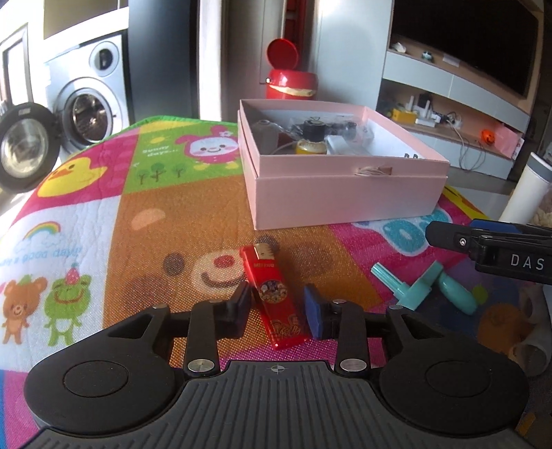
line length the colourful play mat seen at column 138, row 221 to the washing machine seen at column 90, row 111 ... 1411 mm
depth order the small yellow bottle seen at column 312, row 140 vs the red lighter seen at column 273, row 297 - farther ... The small yellow bottle
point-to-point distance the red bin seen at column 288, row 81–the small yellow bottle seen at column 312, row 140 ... 999 mm
